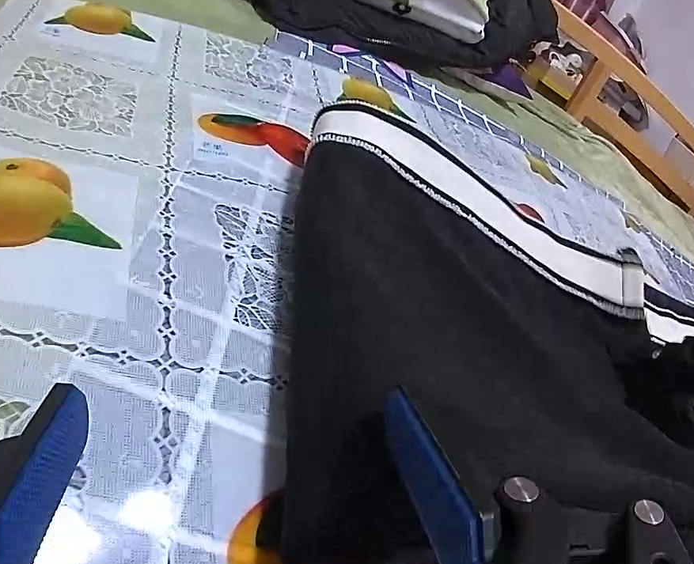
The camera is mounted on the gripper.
What's the depth to point (x=612, y=0)? No need to be exact.
212 cm
Estimate the real-world distance between point (x=343, y=289) and point (x=146, y=123). No need to be exact.
16 cm
distance from point (x=491, y=415) to point (x=523, y=478)? No need to be exact.
8 cm
How far away from the viewer does point (x=146, y=123) sit? No need to be exact.
24 cm
How far away does point (x=301, y=257) sit from the point where this was shot? No need to be exact.
19 cm
If I'm looking through this camera, how far away is point (x=343, y=289)? No need to be exact.
17 cm
In this picture, how far from the camera is point (x=169, y=286)? No need to be exact.
17 cm
